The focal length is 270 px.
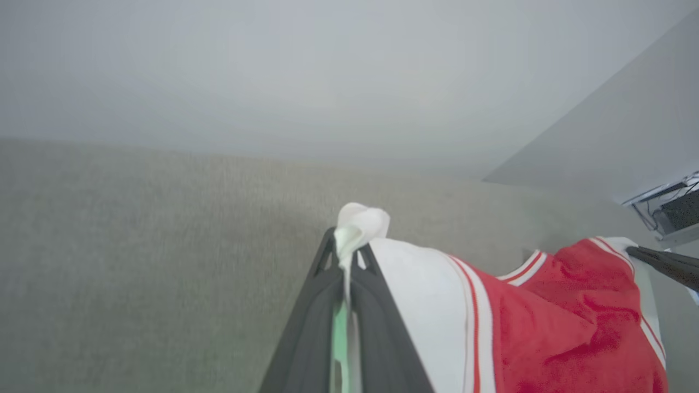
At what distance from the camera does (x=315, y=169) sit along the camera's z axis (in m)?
0.260

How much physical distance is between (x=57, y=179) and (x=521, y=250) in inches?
16.75

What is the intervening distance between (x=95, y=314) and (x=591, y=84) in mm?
723

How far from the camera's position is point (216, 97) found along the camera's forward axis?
0.371m

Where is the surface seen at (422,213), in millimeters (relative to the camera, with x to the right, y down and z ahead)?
(76, 5, 279)

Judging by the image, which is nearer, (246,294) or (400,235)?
(246,294)

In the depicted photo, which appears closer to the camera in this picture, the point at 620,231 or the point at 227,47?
the point at 227,47

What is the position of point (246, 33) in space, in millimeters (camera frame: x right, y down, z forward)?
(-126, -214, 320)

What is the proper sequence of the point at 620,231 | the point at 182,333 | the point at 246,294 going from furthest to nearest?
the point at 620,231 > the point at 246,294 > the point at 182,333

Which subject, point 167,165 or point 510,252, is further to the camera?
point 510,252

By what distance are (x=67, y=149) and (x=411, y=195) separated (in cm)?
29.4

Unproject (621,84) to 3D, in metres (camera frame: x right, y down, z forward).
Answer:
(0.508, -0.233, 0.471)

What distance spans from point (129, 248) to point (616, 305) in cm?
40.2

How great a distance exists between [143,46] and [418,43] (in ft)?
1.135

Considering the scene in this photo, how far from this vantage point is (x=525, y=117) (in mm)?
525

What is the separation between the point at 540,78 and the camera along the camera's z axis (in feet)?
1.445

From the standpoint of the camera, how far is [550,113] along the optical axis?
52.3cm

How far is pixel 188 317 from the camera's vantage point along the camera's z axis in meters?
0.158

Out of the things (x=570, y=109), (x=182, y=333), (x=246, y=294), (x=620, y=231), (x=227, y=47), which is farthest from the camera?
(x=570, y=109)

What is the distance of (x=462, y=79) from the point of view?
425 millimetres

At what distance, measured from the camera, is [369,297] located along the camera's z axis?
0.072 meters

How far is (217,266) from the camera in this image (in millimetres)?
178

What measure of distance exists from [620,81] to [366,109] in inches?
18.66
